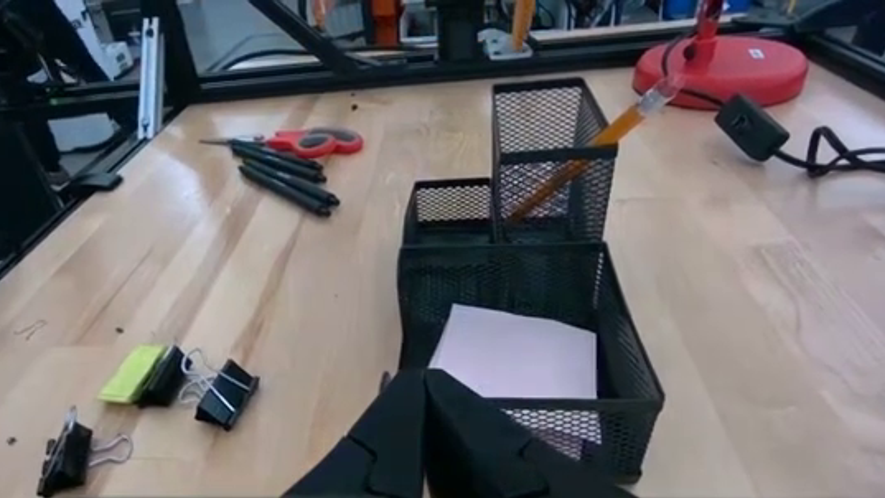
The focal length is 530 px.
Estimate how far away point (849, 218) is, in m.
0.34
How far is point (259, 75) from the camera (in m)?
0.71
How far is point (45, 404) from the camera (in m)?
0.30
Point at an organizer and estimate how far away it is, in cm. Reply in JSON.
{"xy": [549, 281], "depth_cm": 27.8}
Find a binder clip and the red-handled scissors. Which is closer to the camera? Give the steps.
Binder clip: pixel (234, 385), depth ≈ 28.3 cm
Red-handled scissors: pixel (310, 142), depth ≈ 52.5 cm
Compare the depths: 28.3 < 52.5
Answer: binder clip
